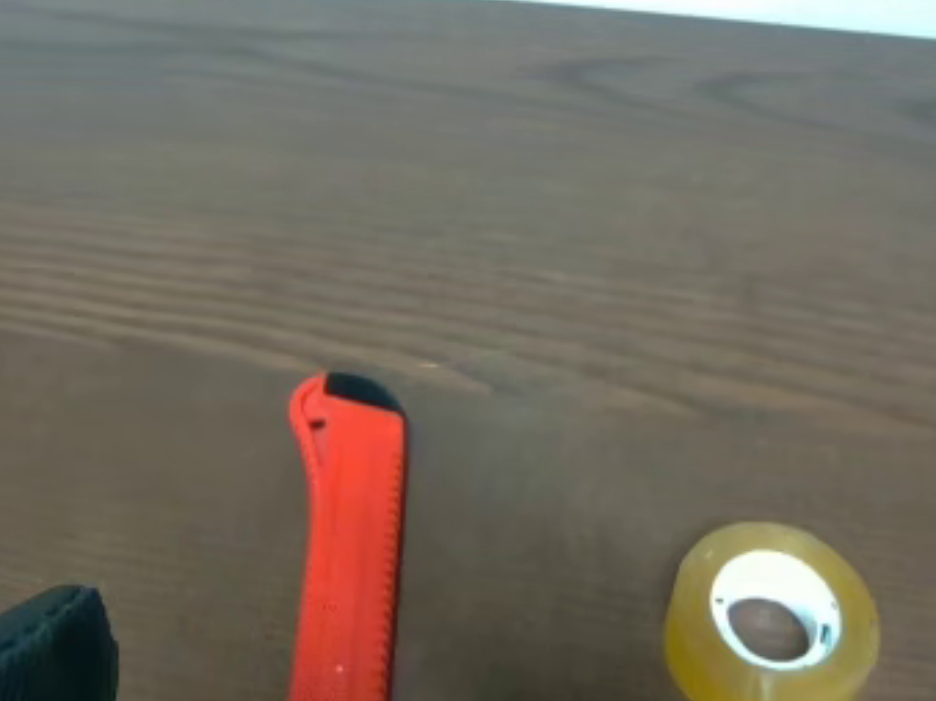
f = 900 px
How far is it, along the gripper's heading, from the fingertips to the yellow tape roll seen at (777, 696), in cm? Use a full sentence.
Only counting the approach direction, the yellow tape roll seen at (777, 696) is forward of the fingertip plane by 8.9 cm.
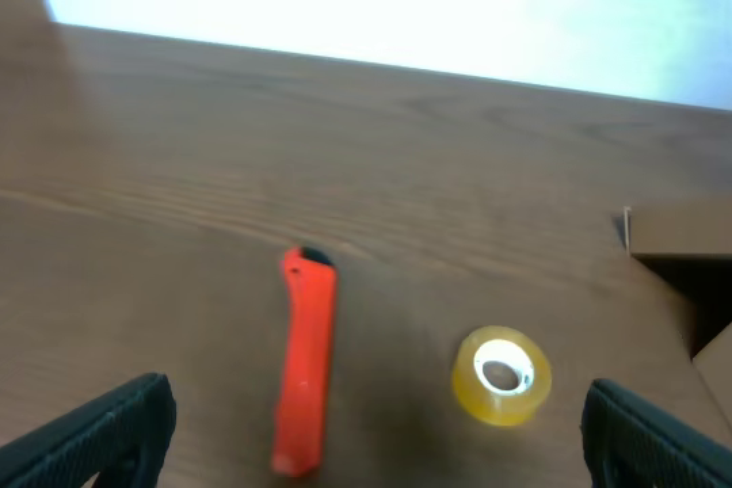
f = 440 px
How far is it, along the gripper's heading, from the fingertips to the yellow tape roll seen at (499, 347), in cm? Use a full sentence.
Only counting the approach direction, the yellow tape roll seen at (499, 347) is forward of the fingertip plane by 14.3 cm.
